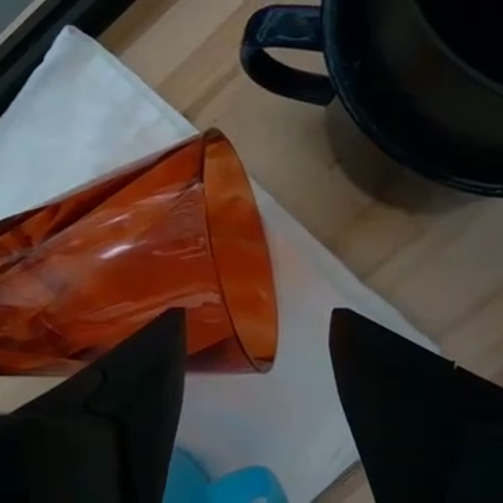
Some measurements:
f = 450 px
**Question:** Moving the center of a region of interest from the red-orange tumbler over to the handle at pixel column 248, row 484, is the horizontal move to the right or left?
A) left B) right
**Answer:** B

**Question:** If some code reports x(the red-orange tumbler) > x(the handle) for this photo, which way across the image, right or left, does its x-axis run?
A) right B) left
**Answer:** B

